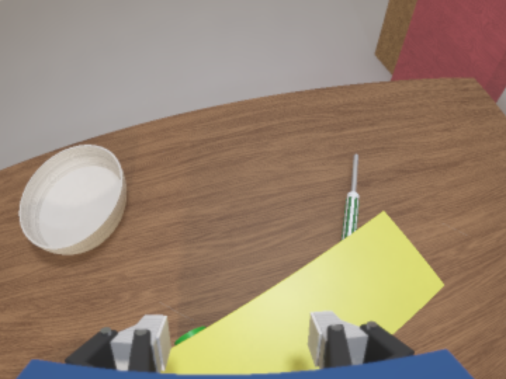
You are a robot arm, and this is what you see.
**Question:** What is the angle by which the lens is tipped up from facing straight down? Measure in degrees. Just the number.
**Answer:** 33

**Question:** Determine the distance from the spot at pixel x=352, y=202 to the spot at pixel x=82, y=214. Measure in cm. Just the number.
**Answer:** 33

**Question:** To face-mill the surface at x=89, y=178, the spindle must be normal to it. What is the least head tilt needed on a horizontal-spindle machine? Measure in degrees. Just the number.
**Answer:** 90

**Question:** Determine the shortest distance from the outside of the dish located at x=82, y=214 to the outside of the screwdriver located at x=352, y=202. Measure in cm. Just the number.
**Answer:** 25

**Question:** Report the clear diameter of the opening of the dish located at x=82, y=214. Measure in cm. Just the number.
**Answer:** 14

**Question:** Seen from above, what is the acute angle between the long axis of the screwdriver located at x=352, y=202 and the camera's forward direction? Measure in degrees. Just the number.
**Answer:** 14

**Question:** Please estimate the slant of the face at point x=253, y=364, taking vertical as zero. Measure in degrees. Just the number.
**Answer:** 90

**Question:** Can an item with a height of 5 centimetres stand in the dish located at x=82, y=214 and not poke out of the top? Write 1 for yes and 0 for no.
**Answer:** 0

